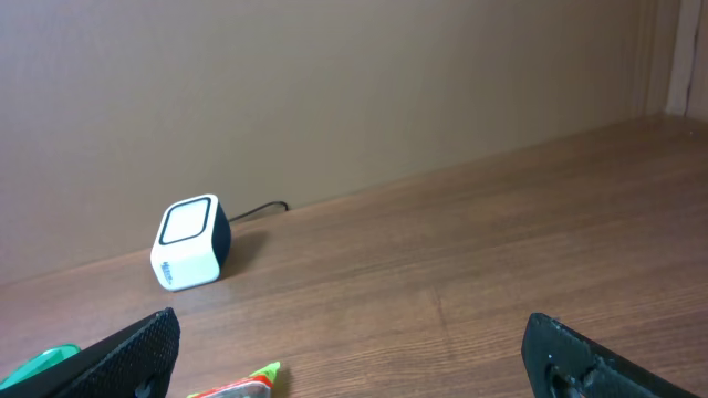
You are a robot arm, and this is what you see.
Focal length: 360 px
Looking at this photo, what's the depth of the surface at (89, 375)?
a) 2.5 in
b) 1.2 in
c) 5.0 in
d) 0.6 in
a
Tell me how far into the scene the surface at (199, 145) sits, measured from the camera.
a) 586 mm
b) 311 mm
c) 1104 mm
a
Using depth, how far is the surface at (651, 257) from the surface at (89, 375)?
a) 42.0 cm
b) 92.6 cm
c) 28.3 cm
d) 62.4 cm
a
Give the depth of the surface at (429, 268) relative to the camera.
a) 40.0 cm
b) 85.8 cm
a
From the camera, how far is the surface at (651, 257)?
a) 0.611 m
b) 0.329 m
b
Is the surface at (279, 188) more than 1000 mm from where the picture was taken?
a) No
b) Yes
a
